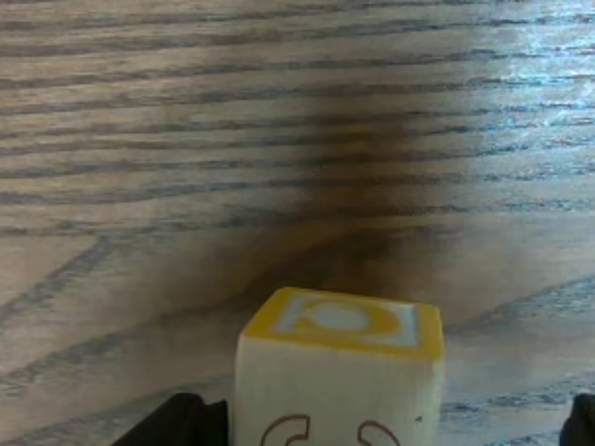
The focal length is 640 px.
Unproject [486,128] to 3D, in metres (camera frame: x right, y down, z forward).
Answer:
(0.033, -0.017, 0.109)

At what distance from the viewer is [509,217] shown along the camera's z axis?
0.110 m

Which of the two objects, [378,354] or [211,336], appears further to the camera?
[211,336]

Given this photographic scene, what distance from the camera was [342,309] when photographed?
0.346 ft

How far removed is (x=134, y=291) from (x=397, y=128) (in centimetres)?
5.9

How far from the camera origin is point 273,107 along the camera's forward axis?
0.116 m

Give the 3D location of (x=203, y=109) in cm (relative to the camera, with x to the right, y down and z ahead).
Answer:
(-1.7, -2.1, 11.9)

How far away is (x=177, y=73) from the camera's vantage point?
0.391 feet

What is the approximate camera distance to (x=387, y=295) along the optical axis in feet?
0.382

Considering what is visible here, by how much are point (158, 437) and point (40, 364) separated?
6.2 centimetres

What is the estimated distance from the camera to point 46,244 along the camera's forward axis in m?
0.129

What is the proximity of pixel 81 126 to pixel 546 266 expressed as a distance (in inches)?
3.52

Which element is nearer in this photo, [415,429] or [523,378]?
[415,429]

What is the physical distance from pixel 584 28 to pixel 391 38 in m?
0.033

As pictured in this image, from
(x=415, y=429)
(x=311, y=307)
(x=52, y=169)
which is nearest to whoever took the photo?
(x=415, y=429)

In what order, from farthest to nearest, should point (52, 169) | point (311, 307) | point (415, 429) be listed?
point (52, 169) → point (311, 307) → point (415, 429)

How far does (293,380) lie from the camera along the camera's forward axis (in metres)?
0.089

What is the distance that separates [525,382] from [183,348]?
64 mm

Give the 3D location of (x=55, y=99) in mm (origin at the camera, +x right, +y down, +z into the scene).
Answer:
(-45, -23, 124)

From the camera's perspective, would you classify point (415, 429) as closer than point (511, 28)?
Yes

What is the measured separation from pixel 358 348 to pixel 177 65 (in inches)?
2.47

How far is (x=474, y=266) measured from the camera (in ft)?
0.369

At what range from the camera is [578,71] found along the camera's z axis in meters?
0.105
